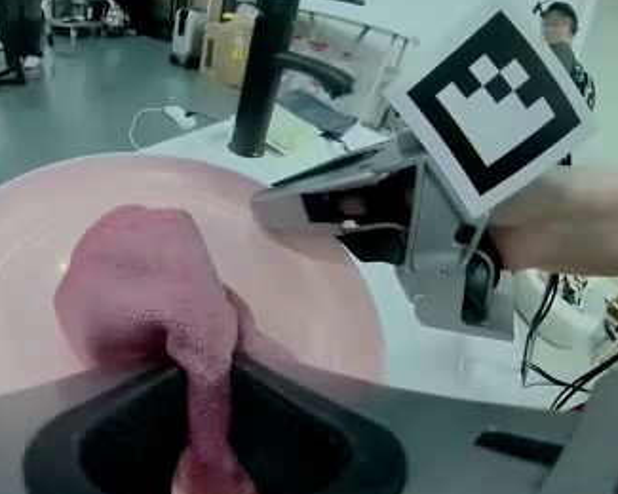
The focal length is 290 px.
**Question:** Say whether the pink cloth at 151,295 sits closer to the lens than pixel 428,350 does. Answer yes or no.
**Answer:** Yes

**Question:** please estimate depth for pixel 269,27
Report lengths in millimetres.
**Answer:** I'd say 227 millimetres.

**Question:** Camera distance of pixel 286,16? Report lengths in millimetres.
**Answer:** About 224 millimetres from the camera.

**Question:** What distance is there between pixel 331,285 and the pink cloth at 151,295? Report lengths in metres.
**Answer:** About 0.140 metres.

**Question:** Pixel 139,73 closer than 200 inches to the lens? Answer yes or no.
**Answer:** Yes

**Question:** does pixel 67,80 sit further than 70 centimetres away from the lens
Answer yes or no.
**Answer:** Yes

